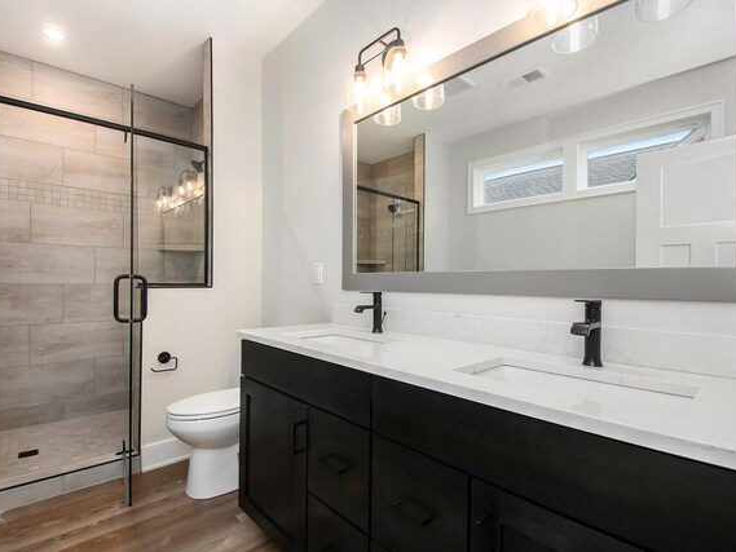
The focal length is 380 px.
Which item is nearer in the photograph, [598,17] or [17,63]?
[598,17]

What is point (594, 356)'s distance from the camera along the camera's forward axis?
107 centimetres

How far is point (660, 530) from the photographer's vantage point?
585 mm

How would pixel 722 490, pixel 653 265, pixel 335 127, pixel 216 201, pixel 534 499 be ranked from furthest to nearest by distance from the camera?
1. pixel 216 201
2. pixel 335 127
3. pixel 653 265
4. pixel 534 499
5. pixel 722 490

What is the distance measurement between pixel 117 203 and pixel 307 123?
5.78 ft

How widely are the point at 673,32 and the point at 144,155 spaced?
8.34 ft

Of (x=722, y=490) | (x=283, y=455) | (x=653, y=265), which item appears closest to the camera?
(x=722, y=490)

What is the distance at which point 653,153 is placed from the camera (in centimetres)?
105

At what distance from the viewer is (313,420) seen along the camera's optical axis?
125cm

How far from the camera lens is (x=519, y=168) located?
1.35 metres

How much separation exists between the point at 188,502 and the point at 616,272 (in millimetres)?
2094

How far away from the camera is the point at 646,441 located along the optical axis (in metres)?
0.60

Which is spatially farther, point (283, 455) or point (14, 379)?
point (14, 379)

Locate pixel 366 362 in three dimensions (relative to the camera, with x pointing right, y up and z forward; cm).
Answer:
(0, -24, 107)

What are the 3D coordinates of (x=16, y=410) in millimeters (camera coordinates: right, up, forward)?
(-2398, -915, 2553)

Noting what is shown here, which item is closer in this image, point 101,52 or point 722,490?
point 722,490

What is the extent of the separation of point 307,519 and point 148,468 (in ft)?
4.74

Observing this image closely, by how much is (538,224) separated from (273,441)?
4.06 feet

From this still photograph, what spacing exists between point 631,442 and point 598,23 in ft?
3.84

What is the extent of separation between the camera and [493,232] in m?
1.41

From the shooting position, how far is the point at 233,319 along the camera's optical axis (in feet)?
8.44

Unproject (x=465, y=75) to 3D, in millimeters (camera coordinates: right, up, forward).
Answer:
(375, 778, 1495)

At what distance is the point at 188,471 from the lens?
7.02 feet
